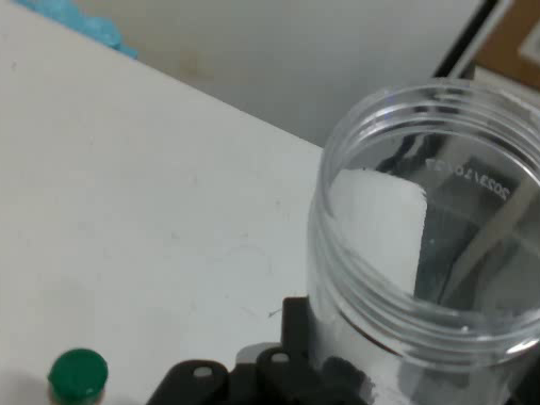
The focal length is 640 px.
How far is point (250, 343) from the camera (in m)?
0.606
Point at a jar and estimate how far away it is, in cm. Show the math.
Location: (78, 375)
Opposite edges: (48, 393), (99, 404)
Span in pixels = √((99 - 48)² + (404 - 393)²) = 52 px
True span ≈ 3.5 cm
Depth = focal length × true span / span in pixels = 640 × 3.5 / 52 = 43.1 cm
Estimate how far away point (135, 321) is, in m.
0.578
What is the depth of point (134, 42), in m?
1.058
